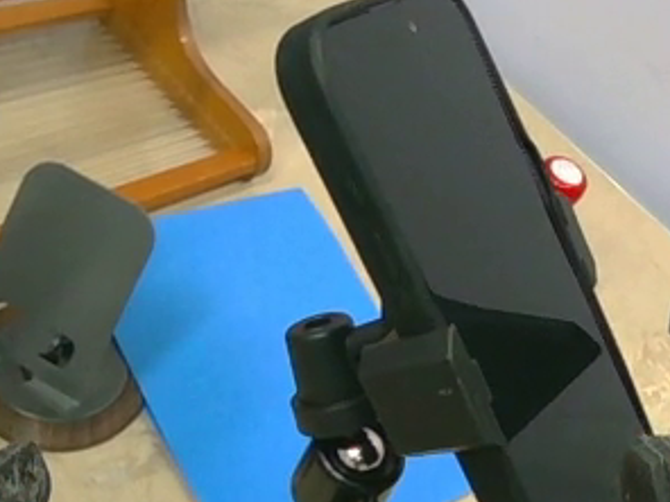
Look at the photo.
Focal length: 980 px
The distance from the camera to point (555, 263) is 9.5 inches.
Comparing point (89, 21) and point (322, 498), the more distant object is point (89, 21).
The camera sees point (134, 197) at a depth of 23.2 inches.
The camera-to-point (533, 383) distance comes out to 8.6 inches.
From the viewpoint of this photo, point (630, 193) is 33.2 inches away.
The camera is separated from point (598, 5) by 31.8 inches.
